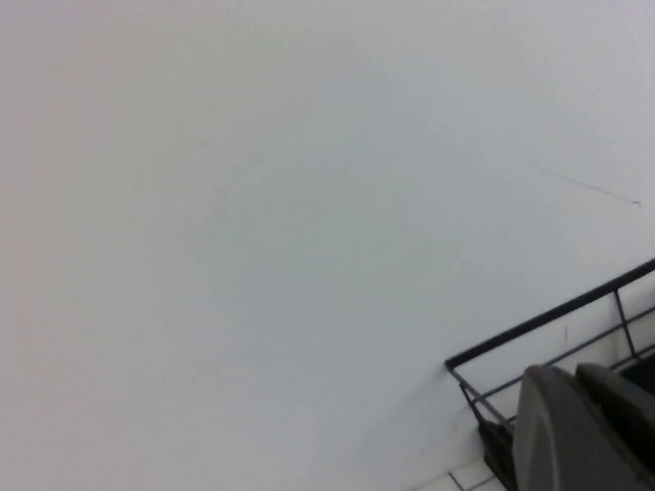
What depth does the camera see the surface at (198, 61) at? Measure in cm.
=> 44.8
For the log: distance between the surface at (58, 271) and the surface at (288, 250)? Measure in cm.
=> 17.6
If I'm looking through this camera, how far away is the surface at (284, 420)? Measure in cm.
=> 57.8
